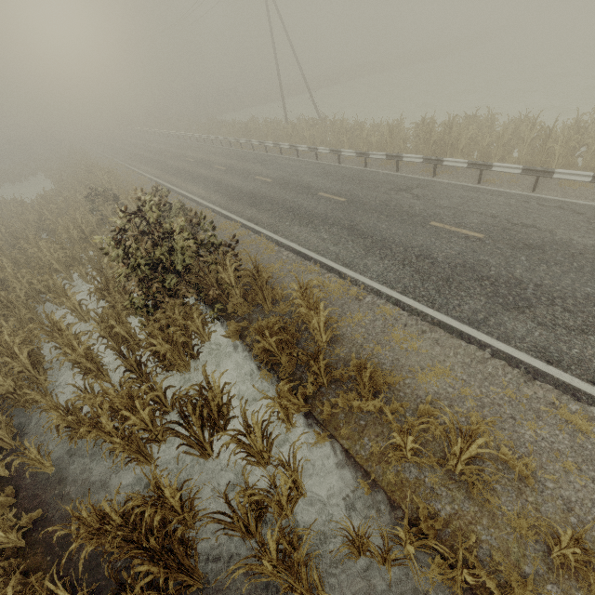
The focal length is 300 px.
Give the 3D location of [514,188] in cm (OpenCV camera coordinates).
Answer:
(843, -424, 1155)

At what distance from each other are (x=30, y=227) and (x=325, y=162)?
1737 cm

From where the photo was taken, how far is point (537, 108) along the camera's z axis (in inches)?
821

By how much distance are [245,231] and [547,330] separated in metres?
11.0

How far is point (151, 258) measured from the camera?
825cm

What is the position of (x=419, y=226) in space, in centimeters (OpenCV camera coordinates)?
(423, -246, 1029)

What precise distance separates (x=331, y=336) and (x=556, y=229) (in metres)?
7.59

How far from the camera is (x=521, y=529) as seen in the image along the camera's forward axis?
13.7 ft

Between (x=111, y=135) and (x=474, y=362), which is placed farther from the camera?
(x=111, y=135)

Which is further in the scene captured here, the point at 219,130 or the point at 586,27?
the point at 586,27

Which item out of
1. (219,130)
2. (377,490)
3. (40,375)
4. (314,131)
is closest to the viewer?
(377,490)

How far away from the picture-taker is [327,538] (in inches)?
191

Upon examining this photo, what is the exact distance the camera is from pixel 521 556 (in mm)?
4043

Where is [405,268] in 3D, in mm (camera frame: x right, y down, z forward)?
(3208, -867, 8812)

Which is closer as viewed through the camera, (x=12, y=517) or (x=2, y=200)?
(x=12, y=517)

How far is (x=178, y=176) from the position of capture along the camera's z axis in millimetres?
22250

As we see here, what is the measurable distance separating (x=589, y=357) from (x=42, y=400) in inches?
480

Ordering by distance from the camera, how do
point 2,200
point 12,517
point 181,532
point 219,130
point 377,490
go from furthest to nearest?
1. point 219,130
2. point 2,200
3. point 12,517
4. point 377,490
5. point 181,532

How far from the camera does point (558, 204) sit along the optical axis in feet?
32.3

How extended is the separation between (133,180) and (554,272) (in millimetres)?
28044

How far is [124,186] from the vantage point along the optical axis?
2370 centimetres
